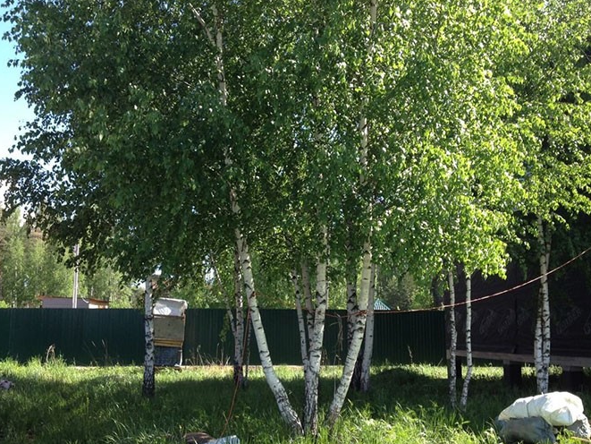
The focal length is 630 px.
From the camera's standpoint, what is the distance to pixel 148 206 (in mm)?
7383

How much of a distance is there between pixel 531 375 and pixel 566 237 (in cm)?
814

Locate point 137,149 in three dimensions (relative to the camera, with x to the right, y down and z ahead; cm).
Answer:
(-176, -80, 699)

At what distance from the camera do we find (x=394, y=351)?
22.3 meters

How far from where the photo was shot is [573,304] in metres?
12.8

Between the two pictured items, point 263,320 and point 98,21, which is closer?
point 98,21

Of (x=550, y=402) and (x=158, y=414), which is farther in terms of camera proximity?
(x=158, y=414)

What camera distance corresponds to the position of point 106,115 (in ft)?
21.8

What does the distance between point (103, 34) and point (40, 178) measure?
489 cm

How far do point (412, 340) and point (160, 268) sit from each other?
16.1 metres

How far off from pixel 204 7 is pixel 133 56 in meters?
1.35

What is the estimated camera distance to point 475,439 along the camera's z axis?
753cm

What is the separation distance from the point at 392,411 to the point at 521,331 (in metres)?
6.41

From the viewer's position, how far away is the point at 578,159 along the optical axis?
34.6 feet

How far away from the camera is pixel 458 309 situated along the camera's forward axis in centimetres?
1815

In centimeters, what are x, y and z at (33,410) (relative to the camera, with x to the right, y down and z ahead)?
(-418, 300, 1000)

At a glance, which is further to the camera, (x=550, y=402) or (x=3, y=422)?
(x=3, y=422)

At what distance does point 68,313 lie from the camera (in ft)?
71.1

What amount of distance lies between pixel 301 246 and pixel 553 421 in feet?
11.7

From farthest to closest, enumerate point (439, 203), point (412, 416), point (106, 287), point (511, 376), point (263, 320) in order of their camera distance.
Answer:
point (106, 287), point (263, 320), point (511, 376), point (412, 416), point (439, 203)

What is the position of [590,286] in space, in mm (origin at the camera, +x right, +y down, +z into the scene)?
(5236, 1135, 11363)

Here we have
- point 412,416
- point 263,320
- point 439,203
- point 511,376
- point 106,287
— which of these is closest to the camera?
point 439,203

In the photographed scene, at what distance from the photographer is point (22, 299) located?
4200 cm
